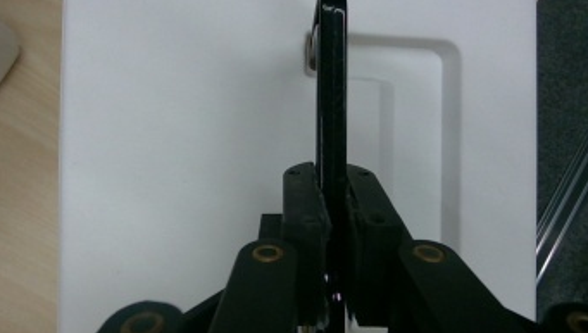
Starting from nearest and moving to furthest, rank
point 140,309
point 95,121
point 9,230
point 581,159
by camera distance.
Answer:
point 140,309
point 95,121
point 9,230
point 581,159

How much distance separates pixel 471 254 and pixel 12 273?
26.2 cm

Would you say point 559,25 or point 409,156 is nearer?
point 409,156

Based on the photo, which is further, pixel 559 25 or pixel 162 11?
pixel 559 25

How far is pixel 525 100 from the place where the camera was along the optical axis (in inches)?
7.26

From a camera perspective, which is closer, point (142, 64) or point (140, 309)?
point (140, 309)

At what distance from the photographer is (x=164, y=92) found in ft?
0.566

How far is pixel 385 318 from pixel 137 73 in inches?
5.89

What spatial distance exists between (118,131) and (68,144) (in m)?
0.022

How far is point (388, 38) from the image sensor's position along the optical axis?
18.2 cm

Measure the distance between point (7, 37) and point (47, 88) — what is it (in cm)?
3.5

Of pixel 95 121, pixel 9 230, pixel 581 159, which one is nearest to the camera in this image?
pixel 95 121

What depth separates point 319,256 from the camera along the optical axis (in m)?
0.078

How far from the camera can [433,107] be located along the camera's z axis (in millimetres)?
187

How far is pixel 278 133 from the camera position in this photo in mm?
177

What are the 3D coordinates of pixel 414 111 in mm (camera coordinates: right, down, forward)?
(60, -27, 187)

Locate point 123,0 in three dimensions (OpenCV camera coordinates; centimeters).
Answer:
(-7.8, -7.6, 17.0)

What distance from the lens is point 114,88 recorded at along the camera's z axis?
17.0 cm

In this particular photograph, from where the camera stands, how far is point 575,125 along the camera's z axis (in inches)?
40.01

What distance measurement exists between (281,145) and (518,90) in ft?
0.393

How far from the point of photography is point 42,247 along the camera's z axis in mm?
228

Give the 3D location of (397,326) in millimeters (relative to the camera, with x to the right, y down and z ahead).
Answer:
(20, 31, 72)

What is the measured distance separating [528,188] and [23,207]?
0.938ft
